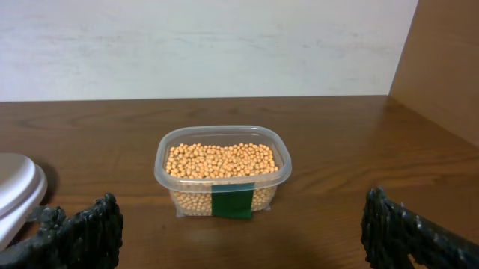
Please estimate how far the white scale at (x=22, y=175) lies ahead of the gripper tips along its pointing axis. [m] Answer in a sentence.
For the fingertips to be even with the white scale at (x=22, y=175), the arm must advance 0.173 m.

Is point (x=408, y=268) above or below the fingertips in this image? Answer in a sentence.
In the image, point (x=408, y=268) is below the fingertips.

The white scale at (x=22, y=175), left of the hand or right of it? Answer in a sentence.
Relative to my fingers, the white scale at (x=22, y=175) is on my left.

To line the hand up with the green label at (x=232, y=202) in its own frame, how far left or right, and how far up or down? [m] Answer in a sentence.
To line the gripper up with the green label at (x=232, y=202) in its own frame, it should move 0.006 m left and 0.117 m down.

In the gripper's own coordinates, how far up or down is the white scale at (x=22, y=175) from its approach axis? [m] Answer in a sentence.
The TCP, moving up or down in the tool frame to center on the white scale at (x=22, y=175), needs to go 0.098 m down.

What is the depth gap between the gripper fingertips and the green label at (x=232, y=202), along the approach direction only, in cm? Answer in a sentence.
Counting only the direction the gripper points, the green label at (x=232, y=202) is ahead of the jaw tips by 14.9 cm.

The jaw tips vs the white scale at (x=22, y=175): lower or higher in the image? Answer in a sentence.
In the image, the jaw tips appear lower than the white scale at (x=22, y=175).

